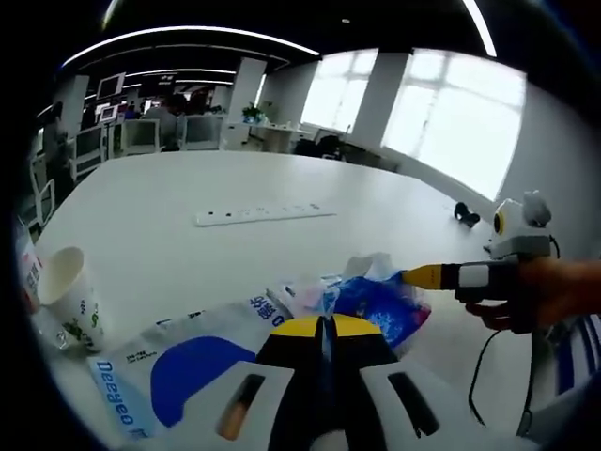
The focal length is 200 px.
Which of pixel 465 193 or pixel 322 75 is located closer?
pixel 465 193

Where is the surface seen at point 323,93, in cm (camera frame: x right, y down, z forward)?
(7.3, -285.0, 338.0)

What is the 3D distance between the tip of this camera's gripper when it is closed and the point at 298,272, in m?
0.141

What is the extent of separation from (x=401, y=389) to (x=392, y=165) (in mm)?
2665

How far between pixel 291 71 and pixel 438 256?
5.840m

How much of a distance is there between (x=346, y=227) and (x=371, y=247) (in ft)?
0.229

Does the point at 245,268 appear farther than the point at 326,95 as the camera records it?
No

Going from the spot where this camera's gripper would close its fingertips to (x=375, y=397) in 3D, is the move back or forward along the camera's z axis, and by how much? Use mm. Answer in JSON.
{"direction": "back", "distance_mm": 81}

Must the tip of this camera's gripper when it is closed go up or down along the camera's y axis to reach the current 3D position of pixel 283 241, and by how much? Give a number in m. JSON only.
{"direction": "up", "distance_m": 0.035}

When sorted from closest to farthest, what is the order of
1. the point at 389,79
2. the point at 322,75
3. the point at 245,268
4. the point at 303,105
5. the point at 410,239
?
the point at 245,268 → the point at 410,239 → the point at 389,79 → the point at 322,75 → the point at 303,105

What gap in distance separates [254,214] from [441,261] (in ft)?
1.386

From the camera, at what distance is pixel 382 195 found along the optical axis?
71.7 centimetres

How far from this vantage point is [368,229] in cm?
43.2

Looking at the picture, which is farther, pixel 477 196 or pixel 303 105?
pixel 303 105

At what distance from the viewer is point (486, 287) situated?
0.122m

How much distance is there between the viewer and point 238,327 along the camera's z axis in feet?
0.517

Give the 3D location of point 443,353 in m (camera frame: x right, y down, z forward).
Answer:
(0.161, 0.159, 0.186)

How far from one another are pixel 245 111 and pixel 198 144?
1.683 m

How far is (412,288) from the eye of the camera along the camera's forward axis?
183 mm

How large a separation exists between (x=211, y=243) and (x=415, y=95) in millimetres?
2965

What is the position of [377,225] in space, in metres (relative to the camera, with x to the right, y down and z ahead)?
(0.137, -0.014, 0.464)

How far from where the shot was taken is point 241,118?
287.3 centimetres

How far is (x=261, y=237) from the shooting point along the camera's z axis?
0.306 meters

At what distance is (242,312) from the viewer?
172 millimetres

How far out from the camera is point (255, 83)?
409.7cm

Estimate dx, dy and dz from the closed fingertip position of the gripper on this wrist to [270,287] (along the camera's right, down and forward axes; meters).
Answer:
(-0.051, 0.011, 0.084)

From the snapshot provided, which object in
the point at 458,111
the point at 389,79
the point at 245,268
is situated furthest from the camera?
the point at 389,79
